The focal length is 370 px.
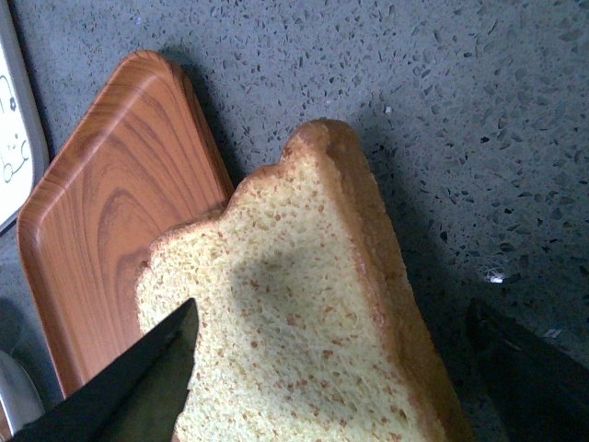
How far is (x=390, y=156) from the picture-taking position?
0.113 m

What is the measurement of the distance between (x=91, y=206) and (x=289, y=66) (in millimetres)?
159

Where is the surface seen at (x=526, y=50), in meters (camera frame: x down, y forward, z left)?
(-0.044, 0.090, -0.058)

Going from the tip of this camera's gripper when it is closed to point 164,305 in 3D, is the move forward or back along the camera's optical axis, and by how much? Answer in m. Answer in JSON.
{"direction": "forward", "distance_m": 0.043}

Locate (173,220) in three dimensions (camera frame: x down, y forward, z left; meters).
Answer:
(-0.002, 0.176, 0.058)

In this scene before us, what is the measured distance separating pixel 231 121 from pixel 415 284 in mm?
95

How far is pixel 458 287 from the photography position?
0.107 meters

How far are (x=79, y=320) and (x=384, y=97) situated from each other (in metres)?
0.252

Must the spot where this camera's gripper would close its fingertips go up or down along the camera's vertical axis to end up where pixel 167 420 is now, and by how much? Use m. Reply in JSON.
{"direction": "down", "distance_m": 0.021}

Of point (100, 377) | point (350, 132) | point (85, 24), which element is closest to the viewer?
point (100, 377)

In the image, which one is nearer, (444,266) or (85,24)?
(444,266)

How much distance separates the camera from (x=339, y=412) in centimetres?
9.3

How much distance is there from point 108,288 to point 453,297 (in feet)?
0.652

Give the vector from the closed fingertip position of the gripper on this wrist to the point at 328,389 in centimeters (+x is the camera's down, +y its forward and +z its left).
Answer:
(2.0, -0.6, -0.1)

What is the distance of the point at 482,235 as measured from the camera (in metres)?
0.101

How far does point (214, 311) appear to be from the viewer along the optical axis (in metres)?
0.120

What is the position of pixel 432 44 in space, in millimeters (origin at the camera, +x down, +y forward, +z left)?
(-51, 102, -39)

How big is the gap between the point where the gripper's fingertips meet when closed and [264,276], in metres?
0.018

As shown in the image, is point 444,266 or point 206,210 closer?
point 444,266

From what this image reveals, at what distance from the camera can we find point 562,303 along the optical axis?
0.093 metres

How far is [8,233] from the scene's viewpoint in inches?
12.49

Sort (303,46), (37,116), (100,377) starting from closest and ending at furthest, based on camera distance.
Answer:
(100,377) → (303,46) → (37,116)

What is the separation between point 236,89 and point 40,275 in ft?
0.752

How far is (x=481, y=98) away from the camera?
3.82 inches

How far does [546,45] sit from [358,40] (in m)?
0.051

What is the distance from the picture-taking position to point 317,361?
3.76 inches
